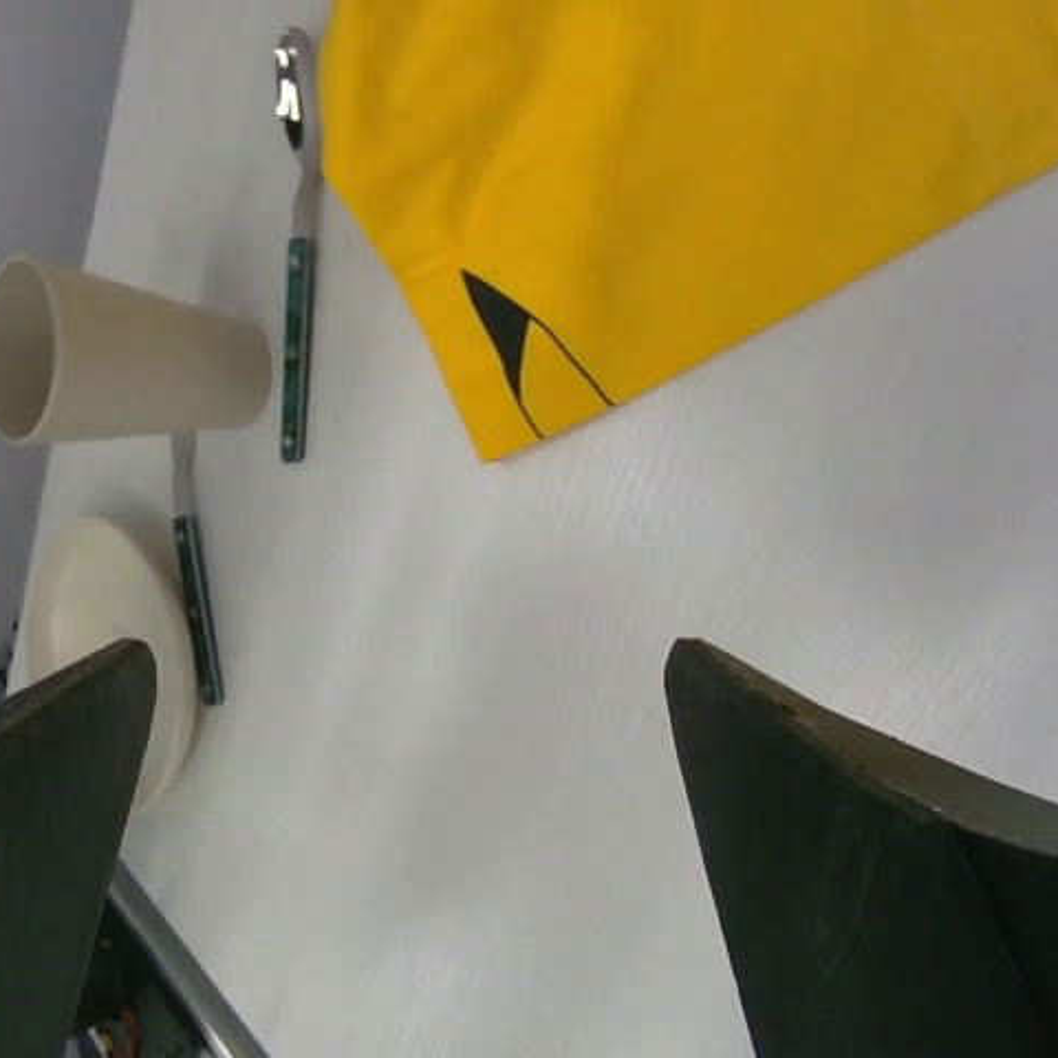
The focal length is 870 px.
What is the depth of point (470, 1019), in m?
0.398
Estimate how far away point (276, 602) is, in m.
0.477
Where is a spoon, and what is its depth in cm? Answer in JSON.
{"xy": [294, 56], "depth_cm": 41.2}
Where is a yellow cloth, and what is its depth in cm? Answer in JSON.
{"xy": [646, 177], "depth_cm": 31.9}
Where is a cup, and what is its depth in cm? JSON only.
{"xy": [89, 353], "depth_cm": 38.0}
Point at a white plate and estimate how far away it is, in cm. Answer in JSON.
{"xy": [100, 594], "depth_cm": 59.3}
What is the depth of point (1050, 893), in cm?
6.0
